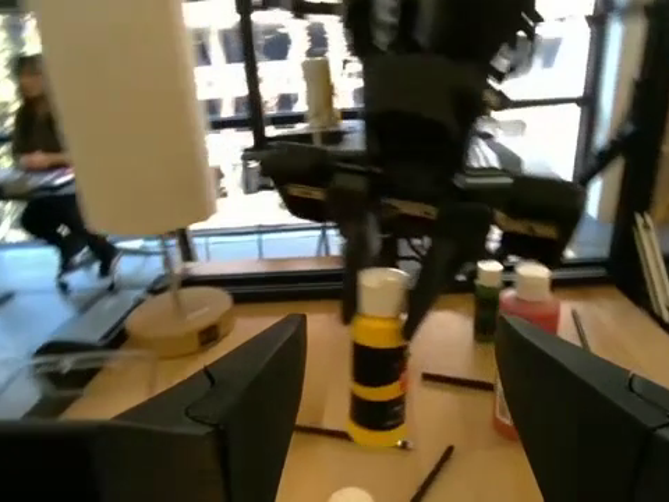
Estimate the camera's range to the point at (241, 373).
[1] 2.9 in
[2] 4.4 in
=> [1]
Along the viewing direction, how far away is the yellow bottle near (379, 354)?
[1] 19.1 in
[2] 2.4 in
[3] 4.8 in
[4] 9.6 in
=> [4]
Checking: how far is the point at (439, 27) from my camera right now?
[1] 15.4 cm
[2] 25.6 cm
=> [2]
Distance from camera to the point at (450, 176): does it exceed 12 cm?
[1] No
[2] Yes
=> [2]
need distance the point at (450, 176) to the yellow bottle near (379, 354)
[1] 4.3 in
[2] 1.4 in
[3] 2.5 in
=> [1]
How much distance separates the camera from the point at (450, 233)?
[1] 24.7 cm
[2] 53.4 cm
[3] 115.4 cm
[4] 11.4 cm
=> [1]
